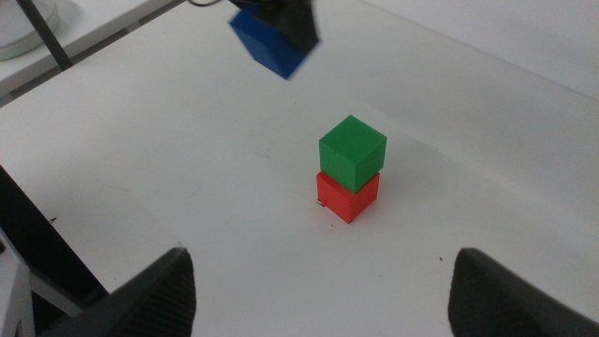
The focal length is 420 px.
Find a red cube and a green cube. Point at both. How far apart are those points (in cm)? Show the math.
Red cube: at (346, 202), depth: about 45.1 cm
Green cube: at (352, 144), depth: about 41.3 cm
Offset in the image plane: about 6.0 cm
Depth offset = 45.1 - 41.3 = 3.8 cm
Straight-line distance = sqrt(offset in the image plane^2 + depth offset^2) = sqrt(6.0^2 + 3.8^2) = 7.1 cm
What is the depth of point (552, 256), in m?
0.444
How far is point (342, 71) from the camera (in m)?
0.648
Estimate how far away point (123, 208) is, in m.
0.518
